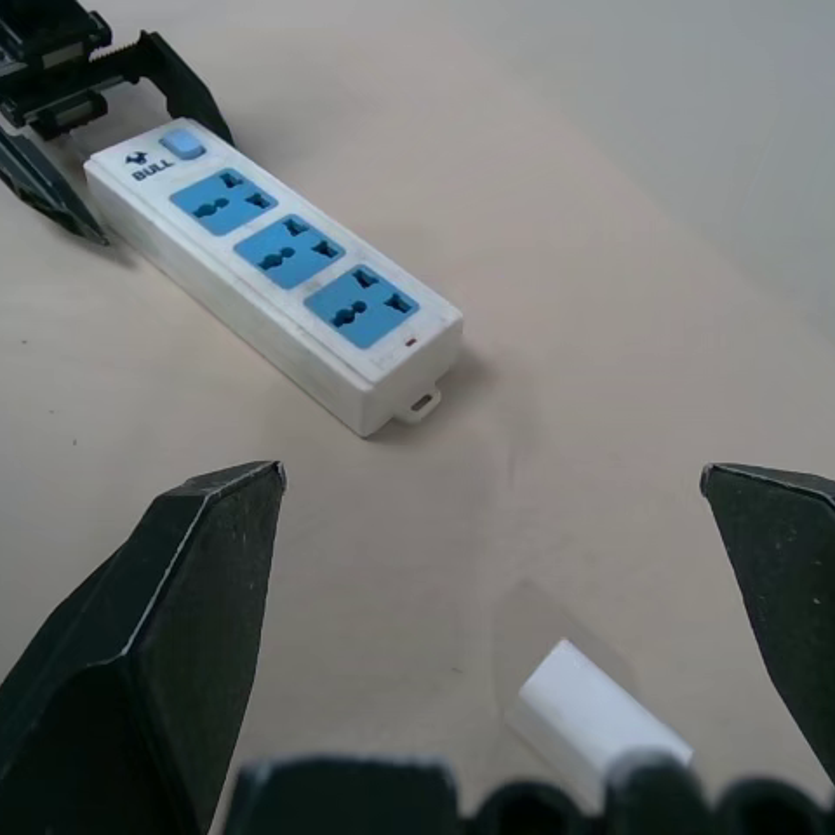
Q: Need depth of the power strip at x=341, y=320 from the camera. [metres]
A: I'd estimate 0.258 m.
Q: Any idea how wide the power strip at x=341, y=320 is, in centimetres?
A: That'd be about 5.9 cm.
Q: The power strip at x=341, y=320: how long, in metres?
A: About 0.175 m, I think.
